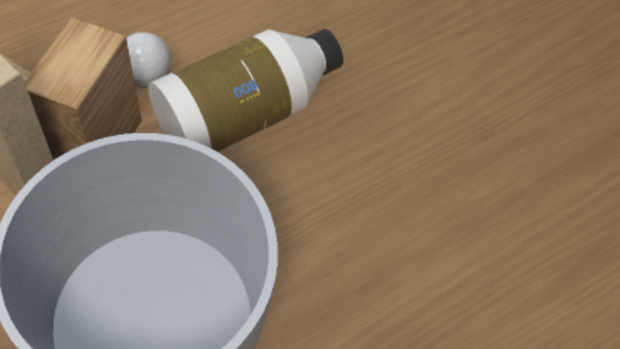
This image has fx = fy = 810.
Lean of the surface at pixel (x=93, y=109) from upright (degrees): 0
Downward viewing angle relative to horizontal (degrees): 58
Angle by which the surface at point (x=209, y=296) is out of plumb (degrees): 90
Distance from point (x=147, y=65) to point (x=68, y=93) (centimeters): 9.8
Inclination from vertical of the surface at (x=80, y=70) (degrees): 90
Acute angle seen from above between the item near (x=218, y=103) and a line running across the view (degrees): 33
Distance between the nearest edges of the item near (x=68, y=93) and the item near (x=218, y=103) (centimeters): 0.8
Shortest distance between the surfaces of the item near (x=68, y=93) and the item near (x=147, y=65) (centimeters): 1.7
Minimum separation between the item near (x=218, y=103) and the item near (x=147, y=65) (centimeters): 1.6
